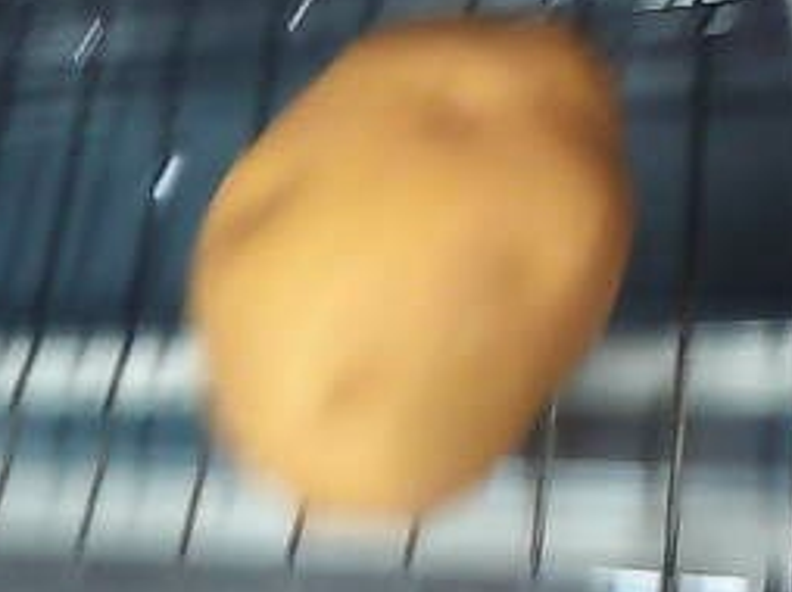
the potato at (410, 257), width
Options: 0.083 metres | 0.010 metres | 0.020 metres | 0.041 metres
0.083 metres
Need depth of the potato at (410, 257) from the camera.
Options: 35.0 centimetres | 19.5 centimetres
19.5 centimetres
